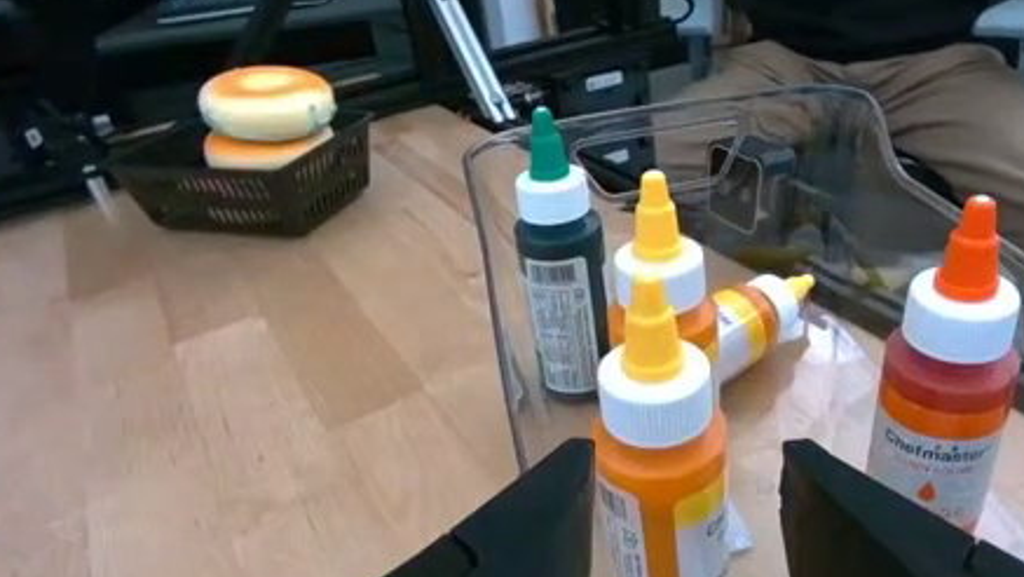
<question>If a laser pointer held at the doughnut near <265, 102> put its dot on the orange bottle near <661, 254>, in which direction across the image was it shining, left or right?</question>
<answer>right</answer>
<question>If the robot turned its wrist camera as little as possible so that the doughnut just slipped out of view, would it turn right or left?</question>
<answer>right</answer>
<question>Would the small black basket near <275, 202> be on the left or right hand side of a person looking over the camera's shoulder?</question>
<answer>left</answer>
